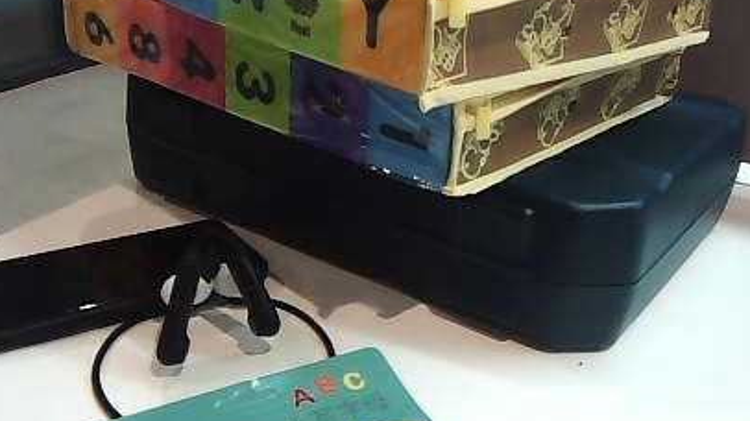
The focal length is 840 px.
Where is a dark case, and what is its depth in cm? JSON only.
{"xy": [512, 239], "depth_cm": 42.9}
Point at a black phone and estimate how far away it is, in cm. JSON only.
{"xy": [52, 290], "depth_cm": 43.2}
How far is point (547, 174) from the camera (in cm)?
44.0
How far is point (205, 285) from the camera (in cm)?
43.7
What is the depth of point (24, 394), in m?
0.377
